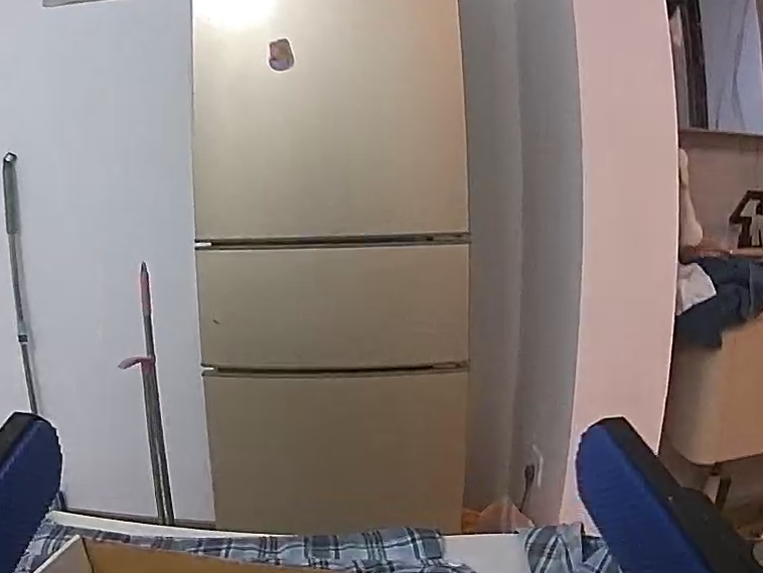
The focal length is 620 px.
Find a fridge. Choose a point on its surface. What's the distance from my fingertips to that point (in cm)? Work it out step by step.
Where the fingertips would meet: pixel (318, 411), depth ≈ 12.9 cm
Fridge: pixel (329, 102), depth ≈ 114.1 cm
Forward = object depth - fingertip depth = 114.1 - 12.9 = 101.2 cm
Right of the fingertips ≈ 2.9 cm
Down from the fingertips ≈ -29.5 cm
Total distance = √(forward² + right² + down²) = √(101.2² + 2.9² + (-29.5)²) = 105.5 cm
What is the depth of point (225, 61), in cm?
114.6
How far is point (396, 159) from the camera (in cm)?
114.1
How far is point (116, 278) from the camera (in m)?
1.717
